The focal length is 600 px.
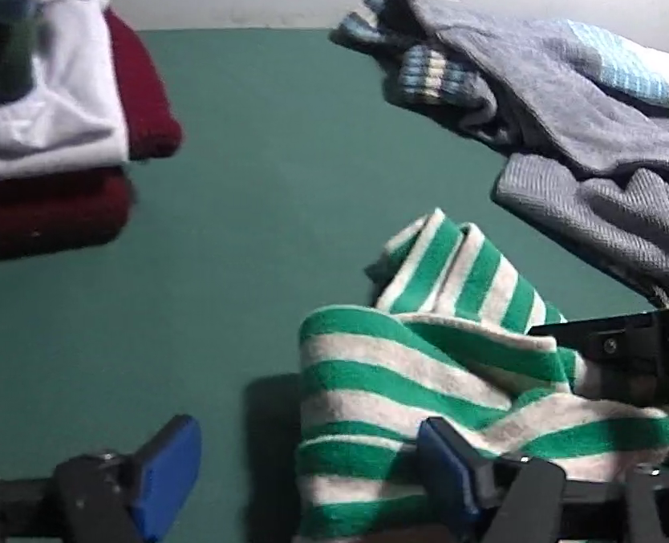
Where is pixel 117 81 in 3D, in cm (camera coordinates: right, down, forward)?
(-9.4, -8.3, 24.0)

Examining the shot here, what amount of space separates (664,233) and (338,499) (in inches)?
9.34

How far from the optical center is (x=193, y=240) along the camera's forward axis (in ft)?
0.838

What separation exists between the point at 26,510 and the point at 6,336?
13.5cm

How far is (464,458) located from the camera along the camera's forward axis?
0.377 ft

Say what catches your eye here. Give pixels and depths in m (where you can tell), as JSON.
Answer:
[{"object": "green table", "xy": [220, 233], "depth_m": 0.262}, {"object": "grey-blue knit", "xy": [622, 136], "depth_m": 0.341}, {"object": "green-and-white striped garment", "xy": [429, 393]}]

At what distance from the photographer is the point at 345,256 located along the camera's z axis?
0.267 meters

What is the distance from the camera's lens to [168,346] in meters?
0.216

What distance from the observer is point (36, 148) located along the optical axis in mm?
200

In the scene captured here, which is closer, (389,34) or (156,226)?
(156,226)

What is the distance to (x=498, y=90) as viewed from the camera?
33.9 cm

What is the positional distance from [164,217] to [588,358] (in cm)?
18.5

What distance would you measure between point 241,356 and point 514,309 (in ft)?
0.352

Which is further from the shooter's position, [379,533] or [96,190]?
[96,190]

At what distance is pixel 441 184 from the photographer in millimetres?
318

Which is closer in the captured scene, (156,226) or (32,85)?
(32,85)

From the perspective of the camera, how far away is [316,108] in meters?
0.344

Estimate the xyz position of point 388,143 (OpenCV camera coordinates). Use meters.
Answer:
(0.031, -0.073, 0.335)
